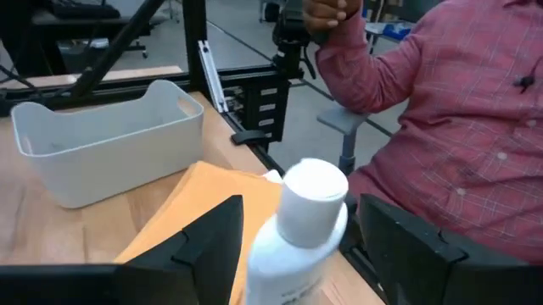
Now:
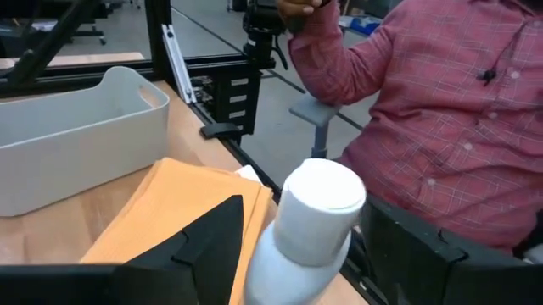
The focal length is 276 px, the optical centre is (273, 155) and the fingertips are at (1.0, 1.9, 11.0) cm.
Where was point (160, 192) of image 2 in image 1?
[194, 192]
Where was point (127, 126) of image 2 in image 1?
[167, 133]
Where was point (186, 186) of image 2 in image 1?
[217, 187]
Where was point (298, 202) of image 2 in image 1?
[291, 193]
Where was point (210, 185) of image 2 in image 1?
[239, 187]
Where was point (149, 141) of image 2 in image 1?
[185, 147]
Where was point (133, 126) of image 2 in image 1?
[172, 133]
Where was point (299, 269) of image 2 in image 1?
[295, 249]
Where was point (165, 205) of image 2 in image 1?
[198, 204]
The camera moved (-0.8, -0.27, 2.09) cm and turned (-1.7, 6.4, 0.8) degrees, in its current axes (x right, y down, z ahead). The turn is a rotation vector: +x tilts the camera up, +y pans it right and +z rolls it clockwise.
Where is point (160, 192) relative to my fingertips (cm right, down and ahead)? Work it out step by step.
In image 1: (194, 192)
Lens distortion: small
Without the rotation = (194, 192) rotated by (1.7, -6.4, -0.8) degrees = (160, 186)
Shift in y = 186 − 192 = -6 px, too small to triangulate
Depth ≈ 27.5 cm
Right of the camera = (x − centre x) × depth ÷ focal length = (160 − 273) × 27.5 ÷ 276 = -11.3 cm
Down from the camera = (y − centre y) × depth ÷ focal length = (192 − 155) × 27.5 ÷ 276 = 3.7 cm
From the fingertips = (right, down, depth) − fingertips = (-11.3, 3.7, 27.5) − (1.0, 1.9, 11.0) = (-12.3, 1.8, 16.5) cm
Would the fingertips close on that exact spot? no
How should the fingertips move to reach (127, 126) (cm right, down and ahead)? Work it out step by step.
In image 1: (167, 133)
Lens distortion: small
Without the rotation = (167, 133) rotated by (1.7, -6.4, -0.8) degrees = (129, 125)
Shift in x = 129 − 127 = 2 px, too small to triangulate
Depth ≈ 29.3 cm
Right of the camera ≈ -15.7 cm
Down from the camera ≈ -3.1 cm
From the fingertips = (right, down, depth) − fingertips = (-15.7, -3.1, 29.3) − (1.0, 1.9, 11.0) = (-16.7, -5.0, 18.3) cm
Would the fingertips close on that exact spot? no
